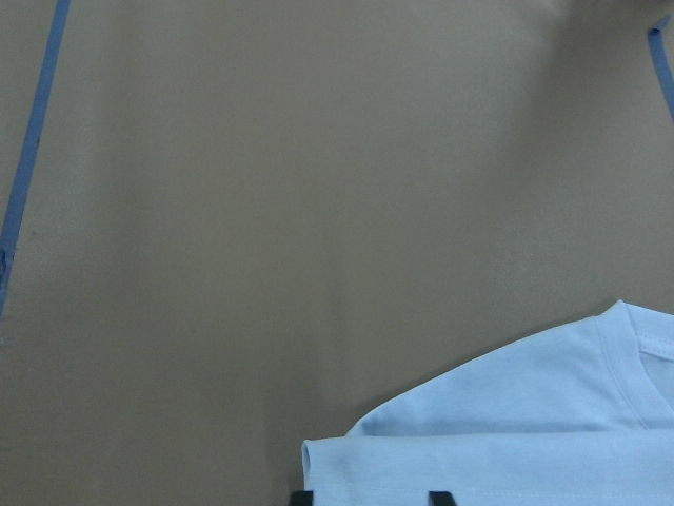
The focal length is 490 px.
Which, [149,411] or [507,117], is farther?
[507,117]

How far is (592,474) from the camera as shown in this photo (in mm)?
225

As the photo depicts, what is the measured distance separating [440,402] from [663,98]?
242 millimetres

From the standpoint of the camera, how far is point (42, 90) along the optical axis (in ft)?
1.017

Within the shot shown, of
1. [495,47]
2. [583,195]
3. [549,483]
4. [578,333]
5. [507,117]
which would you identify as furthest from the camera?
[495,47]

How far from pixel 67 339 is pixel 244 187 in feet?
0.404

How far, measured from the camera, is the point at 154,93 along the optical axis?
30.9 centimetres

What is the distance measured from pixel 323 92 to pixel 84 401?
22.1 cm

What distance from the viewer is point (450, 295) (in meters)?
0.260

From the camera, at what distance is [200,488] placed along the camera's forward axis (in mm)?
225

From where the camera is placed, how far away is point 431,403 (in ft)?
0.780

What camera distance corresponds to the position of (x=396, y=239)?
27.2cm

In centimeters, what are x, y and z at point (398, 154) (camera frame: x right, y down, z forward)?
(3.7, -6.1, 29.3)

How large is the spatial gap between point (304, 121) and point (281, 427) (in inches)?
7.01

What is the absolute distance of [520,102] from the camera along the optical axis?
307mm

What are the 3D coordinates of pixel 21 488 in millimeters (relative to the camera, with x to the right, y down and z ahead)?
(-146, 107, 224)

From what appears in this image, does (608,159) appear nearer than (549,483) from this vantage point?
No

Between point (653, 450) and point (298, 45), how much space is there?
0.999 ft

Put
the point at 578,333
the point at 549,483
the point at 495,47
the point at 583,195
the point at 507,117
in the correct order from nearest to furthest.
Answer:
the point at 549,483
the point at 578,333
the point at 583,195
the point at 507,117
the point at 495,47

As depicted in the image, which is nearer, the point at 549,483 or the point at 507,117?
the point at 549,483

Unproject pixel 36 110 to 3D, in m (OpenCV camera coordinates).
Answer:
(-0.188, -0.091, 0.305)

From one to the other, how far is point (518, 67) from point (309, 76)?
13.6 centimetres

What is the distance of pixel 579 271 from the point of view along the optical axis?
0.871ft
